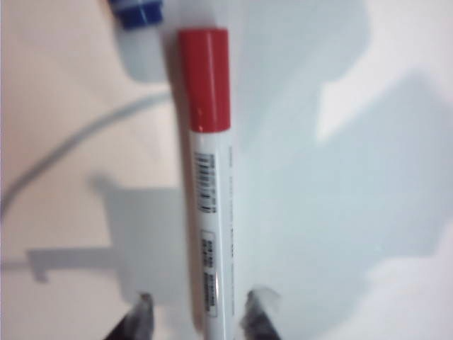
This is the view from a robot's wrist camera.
Actual length of the red cap seen at x=203, y=46, please. Roughly is fine.

roughly 3 centimeters

